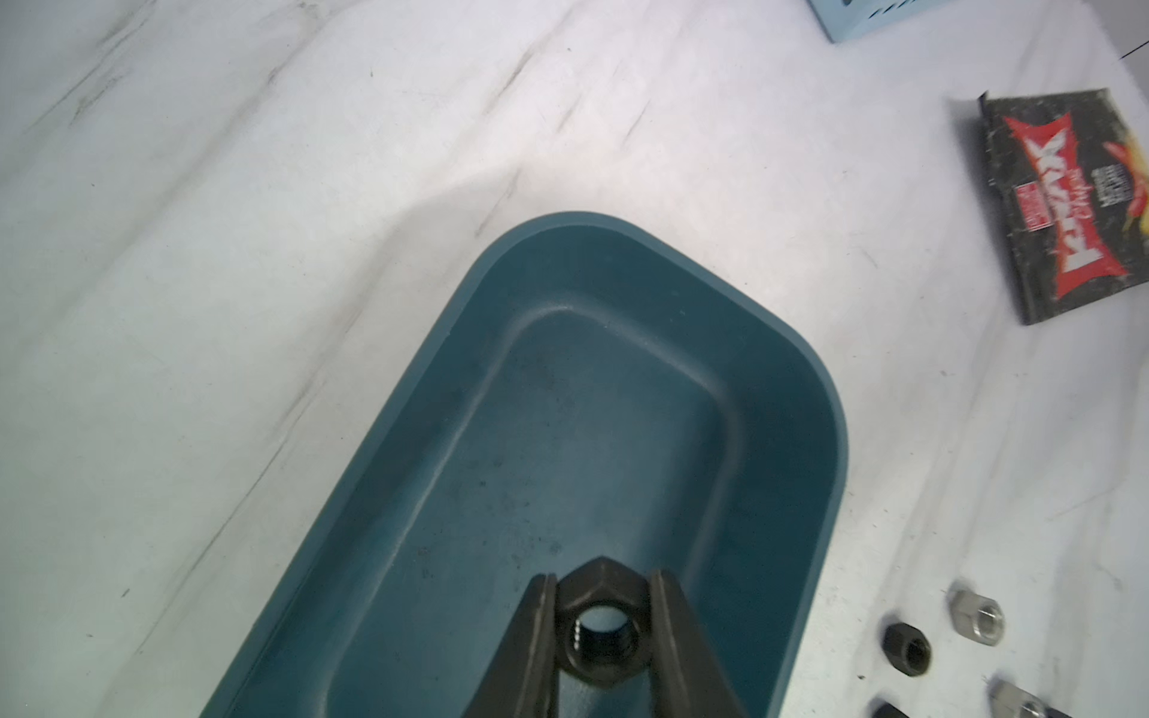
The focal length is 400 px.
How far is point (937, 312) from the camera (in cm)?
26.5
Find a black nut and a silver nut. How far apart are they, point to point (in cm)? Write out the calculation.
Black nut: pixel (903, 644), depth ≈ 21.6 cm
Silver nut: pixel (975, 611), depth ≈ 23.0 cm
Offset in the image plane ≈ 5.3 cm
Depth offset = 23.0 − 21.6 = 1.4 cm
Distance = √(offset in the image plane² + depth offset²) = √(5.3² + 1.4²) = 5.5 cm
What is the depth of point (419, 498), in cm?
17.8
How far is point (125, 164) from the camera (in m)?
0.17
